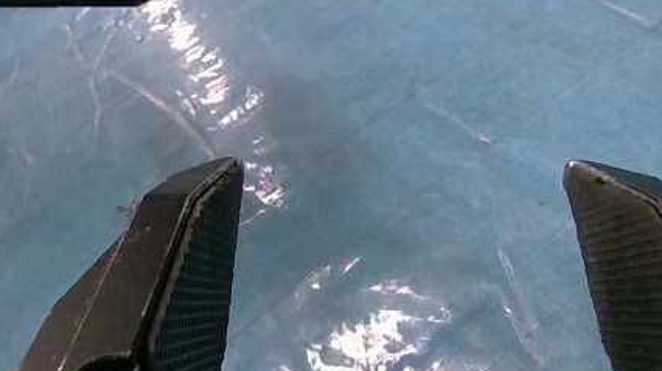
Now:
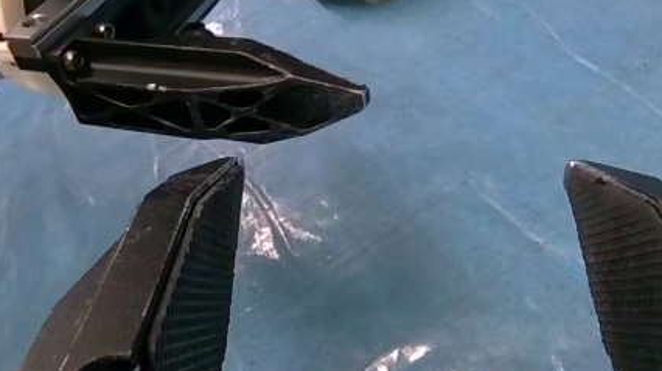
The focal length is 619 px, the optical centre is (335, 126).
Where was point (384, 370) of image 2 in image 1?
[316, 285]
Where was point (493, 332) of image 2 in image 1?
[435, 235]
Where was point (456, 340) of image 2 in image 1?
[394, 247]
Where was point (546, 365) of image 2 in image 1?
[491, 262]
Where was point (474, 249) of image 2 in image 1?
[417, 156]
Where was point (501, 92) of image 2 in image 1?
[450, 8]
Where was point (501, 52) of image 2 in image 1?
out of view
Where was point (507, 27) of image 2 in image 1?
out of view
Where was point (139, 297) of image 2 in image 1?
on the gripper
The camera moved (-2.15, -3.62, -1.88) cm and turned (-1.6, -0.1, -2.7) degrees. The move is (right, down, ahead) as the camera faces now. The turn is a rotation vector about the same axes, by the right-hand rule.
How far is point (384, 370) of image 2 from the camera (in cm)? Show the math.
Same point in image 1: (316, 285)
Lens distortion: small
Without the rotation = (316, 285) rotated by (1.6, 0.1, 2.7) degrees = (310, 266)
Shift in y = 266 − 370 = -104 px
Pixels from centre = 266 − 126 = 140 px
Depth = (focal length × move down − pixels from centre × move ahead) ÷ shift = (619 × (-3.62) − 140 × (-1.88)) ÷ (-104) = (-2240.78 − (-263.2)) ÷ (-104) = -1977.58 ÷ (-104) = 19.0 cm
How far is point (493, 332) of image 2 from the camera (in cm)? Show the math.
Same point in image 1: (435, 235)
Lens distortion: small
Without the rotation = (435, 235) rotated by (1.6, 0.1, 2.7) degrees = (431, 222)
Shift in y = 222 − 332 = -110 px
Pixels from centre = 222 − 126 = 96 px
Depth = (focal length × move down − pixels from centre × move ahead) ÷ shift = (619 × (-3.62) − 96 × (-1.88)) ÷ (-110) = (-2240.78 − (-180.48)) ÷ (-110) = -2060.3 ÷ (-110) = 18.7 cm
